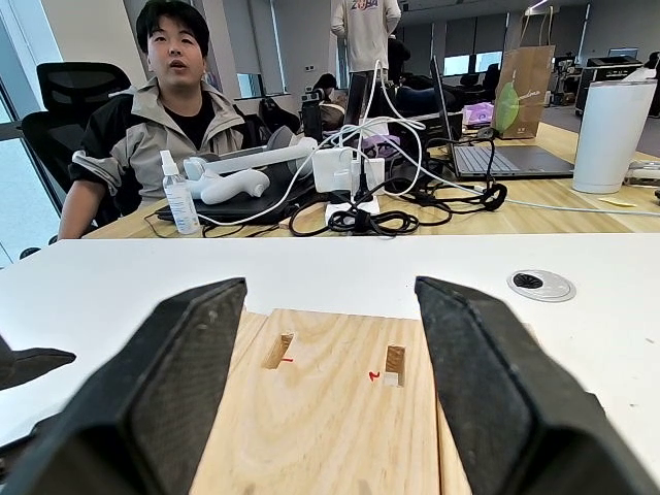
Compared with the surface at x=378, y=390, the surface at x=536, y=283 is farther from the lens by 12 centimetres.
Checking the surface at x=448, y=418 against the surface at x=187, y=61, the farther from the camera turns out to be the surface at x=187, y=61.
Along the camera's viewing axis, the surface at x=640, y=431 is 18 centimetres out.
Straight-line distance, the surface at x=187, y=61 to the surface at x=640, y=431: 109 centimetres.
The surface at x=203, y=236 lies at roughly 54 centimetres from the camera.
The estimated distance from the surface at x=536, y=283 to the surface at x=378, y=390 is 23 centimetres.
